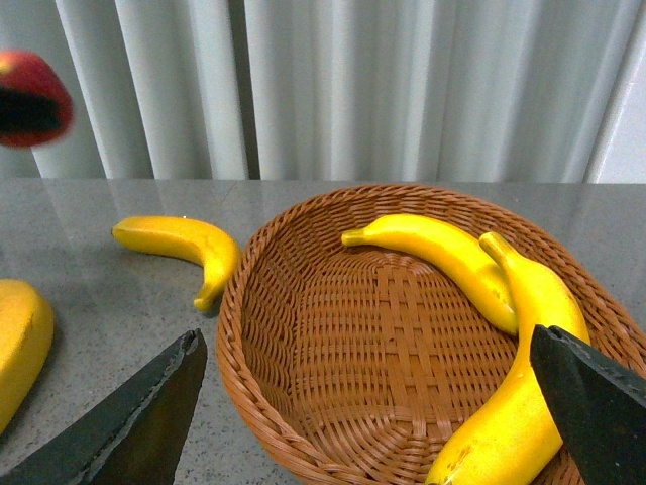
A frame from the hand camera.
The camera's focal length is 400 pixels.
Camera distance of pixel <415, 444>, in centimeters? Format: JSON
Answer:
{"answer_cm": 23.1}
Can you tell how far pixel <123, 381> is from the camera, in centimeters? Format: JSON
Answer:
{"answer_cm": 28.8}
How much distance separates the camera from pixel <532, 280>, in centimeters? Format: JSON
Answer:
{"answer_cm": 27.2}
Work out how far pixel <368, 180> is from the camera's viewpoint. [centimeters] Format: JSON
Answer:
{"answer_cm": 67.1}
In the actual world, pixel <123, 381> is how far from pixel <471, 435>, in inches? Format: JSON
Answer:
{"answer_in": 9.3}
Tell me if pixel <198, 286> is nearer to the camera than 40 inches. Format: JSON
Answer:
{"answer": true}
